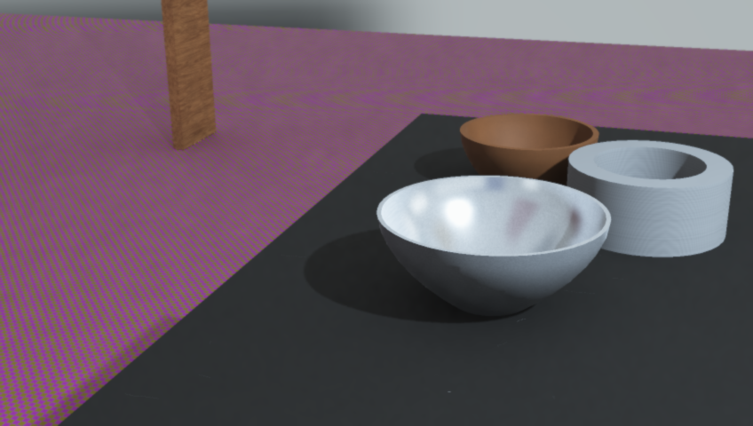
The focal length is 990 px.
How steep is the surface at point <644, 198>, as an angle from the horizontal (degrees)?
90
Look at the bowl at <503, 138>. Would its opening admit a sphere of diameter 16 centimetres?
no
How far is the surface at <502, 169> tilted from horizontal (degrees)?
64
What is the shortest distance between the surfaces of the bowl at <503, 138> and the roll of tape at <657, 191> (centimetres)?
1
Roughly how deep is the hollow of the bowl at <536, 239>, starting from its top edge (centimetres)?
5
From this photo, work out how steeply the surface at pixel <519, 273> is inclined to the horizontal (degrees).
67
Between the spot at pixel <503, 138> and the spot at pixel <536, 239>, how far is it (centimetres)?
22
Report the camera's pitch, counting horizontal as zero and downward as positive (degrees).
20
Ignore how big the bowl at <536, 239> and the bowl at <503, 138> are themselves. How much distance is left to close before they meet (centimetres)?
10
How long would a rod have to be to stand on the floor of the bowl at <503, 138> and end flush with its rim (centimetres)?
4
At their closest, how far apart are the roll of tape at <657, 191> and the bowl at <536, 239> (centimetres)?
5
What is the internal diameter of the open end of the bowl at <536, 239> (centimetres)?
13
